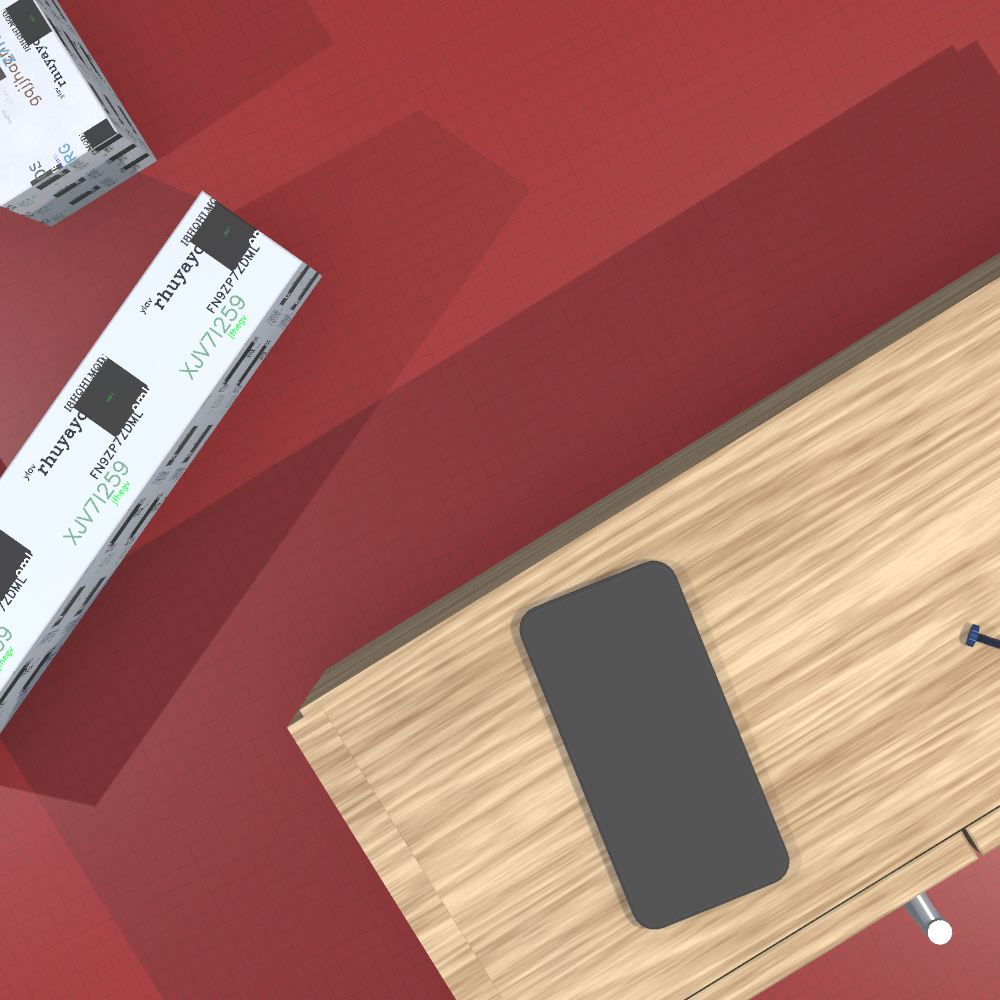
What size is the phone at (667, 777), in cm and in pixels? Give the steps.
True span ≈ 14.7 cm
Endpoints: (590, 585), (718, 904)
Span in the image = √((718 − 590)² + (904 − 585)²) = 344 px
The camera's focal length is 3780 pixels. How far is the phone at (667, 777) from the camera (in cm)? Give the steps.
Distance = focal length × true span ÷ span in the image = 3780 × 14.7 ÷ 344 = 161.5 cm
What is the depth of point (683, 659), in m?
1.608
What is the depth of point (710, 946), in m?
1.619
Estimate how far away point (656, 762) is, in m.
1.609
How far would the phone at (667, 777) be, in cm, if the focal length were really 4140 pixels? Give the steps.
Distance = focal length × true span ÷ span in the image = 4140 × 14.7 ÷ 344 = 176.9 cm
